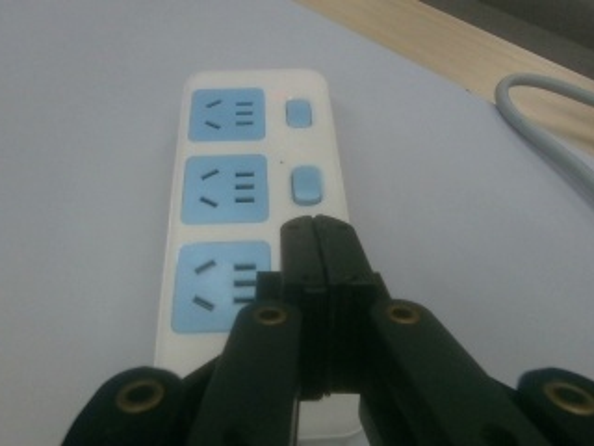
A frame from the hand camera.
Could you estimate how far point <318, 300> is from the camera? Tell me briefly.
Seen from the camera, point <318, 300> lies at a depth of 8.0 centimetres.
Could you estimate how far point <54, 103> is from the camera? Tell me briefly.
The distance from the camera to point <54, 103> is 22.6 centimetres.
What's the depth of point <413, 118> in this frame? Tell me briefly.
The distance between the lens and point <413, 118> is 23.6 centimetres.
